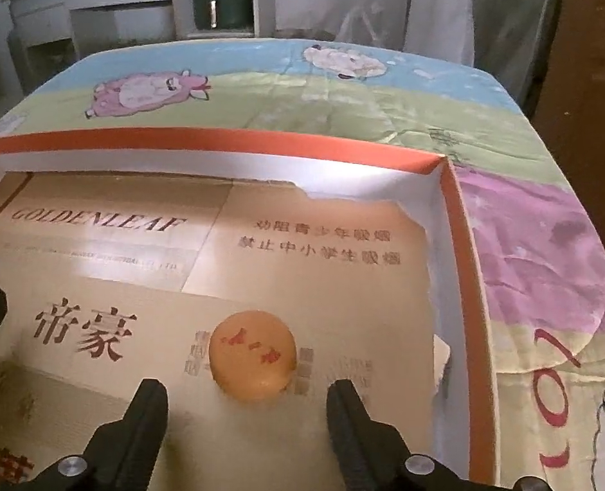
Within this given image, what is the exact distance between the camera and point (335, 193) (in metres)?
0.208

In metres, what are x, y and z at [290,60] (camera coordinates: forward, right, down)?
(0.377, -0.008, -0.190)

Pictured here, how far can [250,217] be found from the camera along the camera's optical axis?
19.3cm

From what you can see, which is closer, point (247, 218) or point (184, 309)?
point (184, 309)

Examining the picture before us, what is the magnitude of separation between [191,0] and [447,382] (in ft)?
5.540

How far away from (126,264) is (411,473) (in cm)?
14.6

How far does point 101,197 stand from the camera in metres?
0.204

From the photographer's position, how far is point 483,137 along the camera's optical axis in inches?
11.37

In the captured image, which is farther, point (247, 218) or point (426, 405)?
point (247, 218)

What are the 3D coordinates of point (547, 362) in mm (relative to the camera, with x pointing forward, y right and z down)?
(148, 112, 48)

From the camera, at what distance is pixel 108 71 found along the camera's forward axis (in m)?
0.382

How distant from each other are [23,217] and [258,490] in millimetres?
198

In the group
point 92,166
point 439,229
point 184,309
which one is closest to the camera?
point 184,309

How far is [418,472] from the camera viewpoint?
7.3 centimetres

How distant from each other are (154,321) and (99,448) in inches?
2.93

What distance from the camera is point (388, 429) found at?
90 millimetres

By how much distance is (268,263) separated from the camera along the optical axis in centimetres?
17.2

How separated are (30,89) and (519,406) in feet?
7.714

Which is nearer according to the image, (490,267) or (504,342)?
(504,342)

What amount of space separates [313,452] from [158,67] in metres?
0.396

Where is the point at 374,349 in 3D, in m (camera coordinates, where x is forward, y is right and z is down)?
(0.144, 0.028, 0.038)

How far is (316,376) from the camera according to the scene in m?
0.135

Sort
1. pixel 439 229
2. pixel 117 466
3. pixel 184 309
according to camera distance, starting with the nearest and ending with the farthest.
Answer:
pixel 117 466 < pixel 184 309 < pixel 439 229
